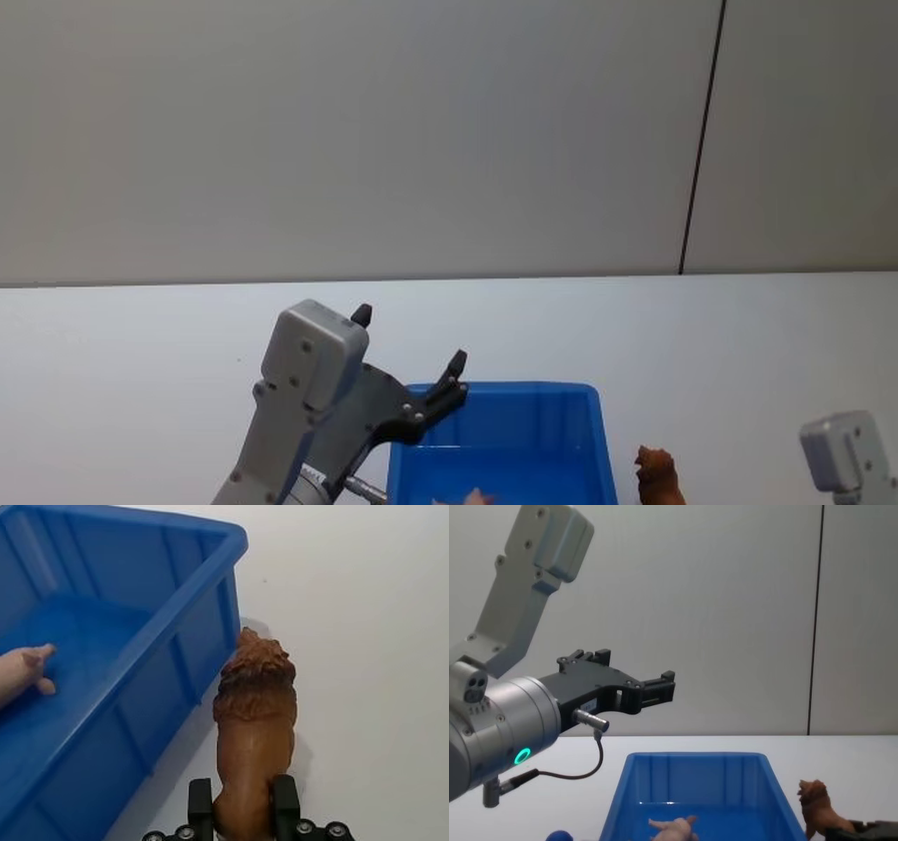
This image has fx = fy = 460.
The segment joining the lion seen at <252, 733> and the spot at pixel <170, 800> has a length of 71 millimetres.
The vector from the box seen at <172, 661> to the white desk seen at <443, 569> has a length of 212 millimetres.
Taking depth into account, the spot at pixel <59, 578> and the spot at pixel <394, 544> are 252 millimetres apart.
The white desk seen at <443, 569> sits 317 millimetres from the camera.
The estimated depth of the spot at pixel <43, 541> from the camera is 320 millimetres.
The z-distance from the camera to the lion seen at <252, 733> is 171 millimetres.
The spot at pixel <43, 541> and the spot at pixel <237, 567> sit about 140 millimetres from each other.
